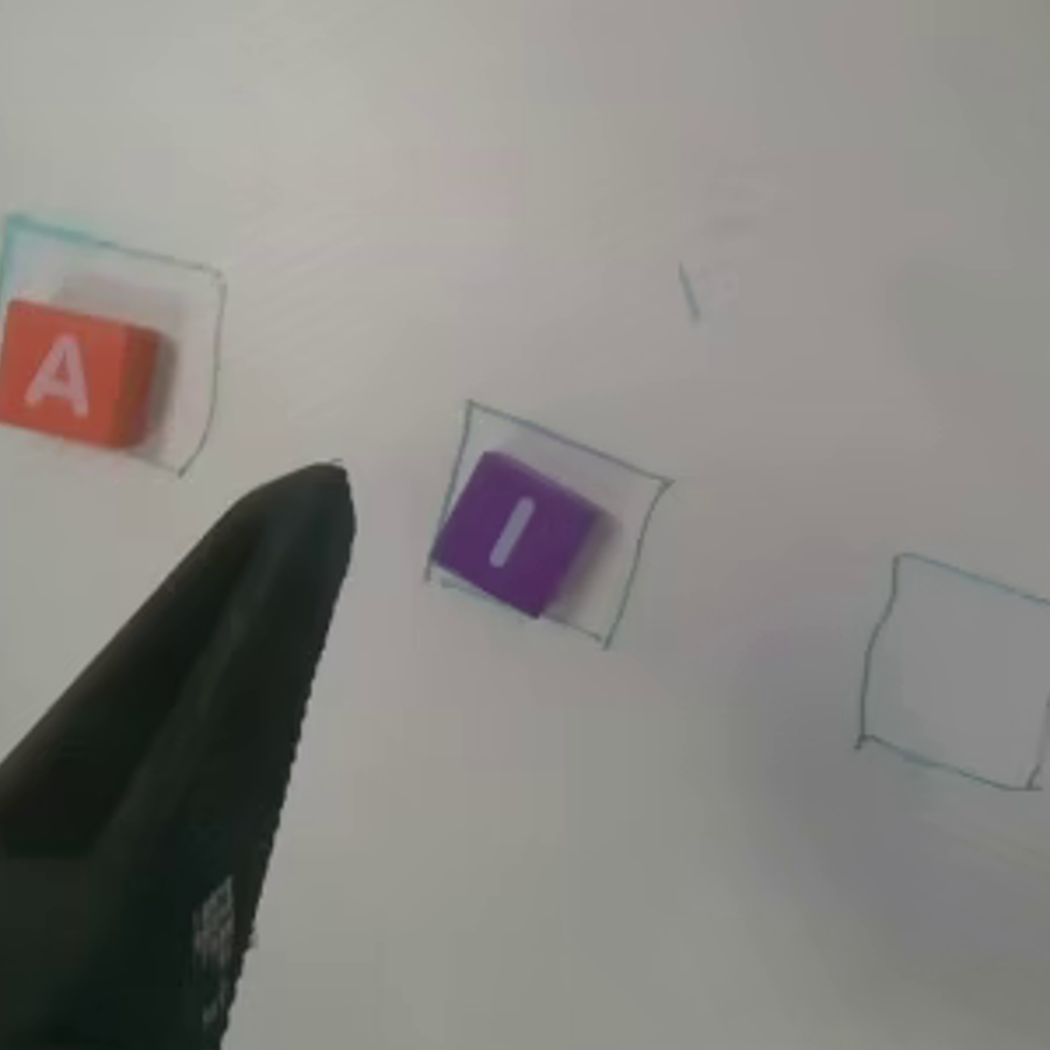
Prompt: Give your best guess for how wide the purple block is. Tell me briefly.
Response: Best guess: 3.1 cm.

